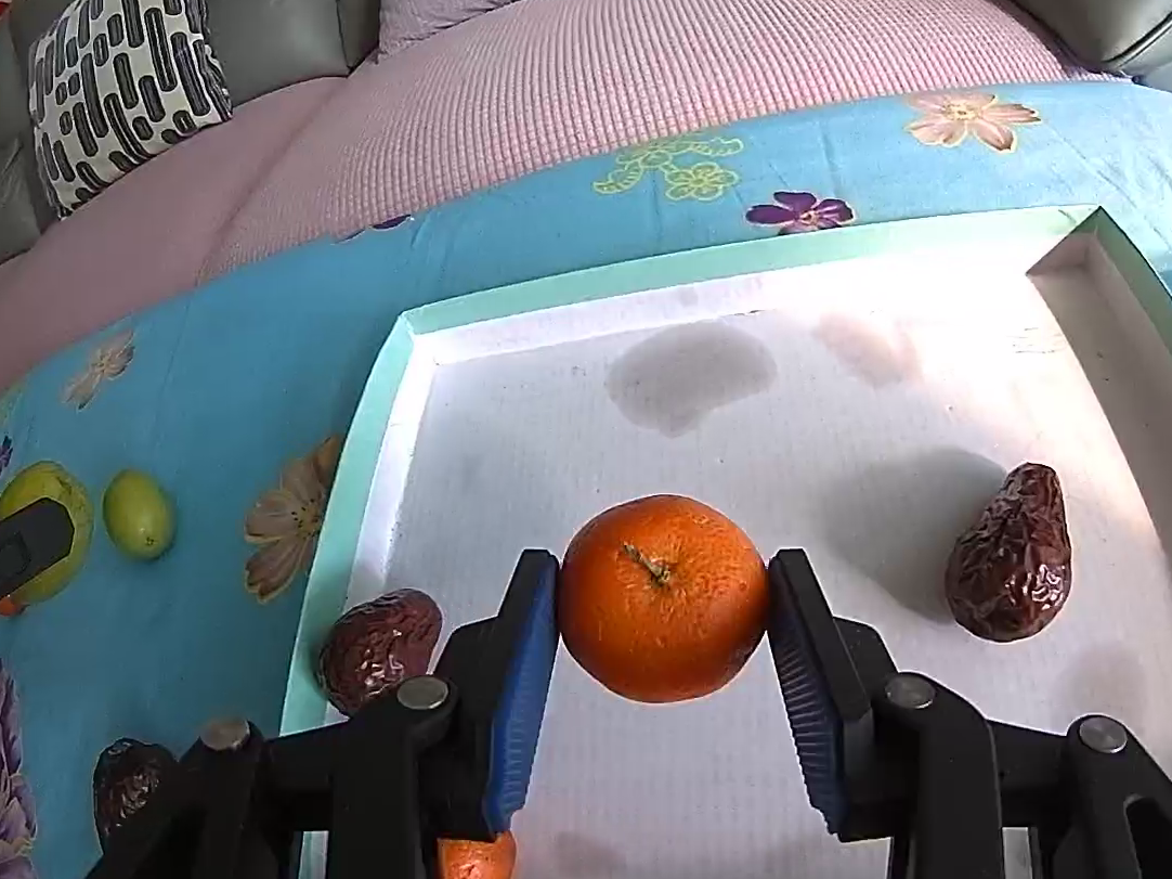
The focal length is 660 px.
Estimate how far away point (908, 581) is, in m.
0.177
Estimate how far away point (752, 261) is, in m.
0.242
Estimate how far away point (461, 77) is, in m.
0.504
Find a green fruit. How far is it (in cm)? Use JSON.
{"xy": [139, 511], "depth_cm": 23.8}
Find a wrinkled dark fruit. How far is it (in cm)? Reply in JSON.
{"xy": [1005, 579], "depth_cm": 14.2}
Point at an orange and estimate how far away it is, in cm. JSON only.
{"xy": [662, 589], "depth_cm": 10.7}
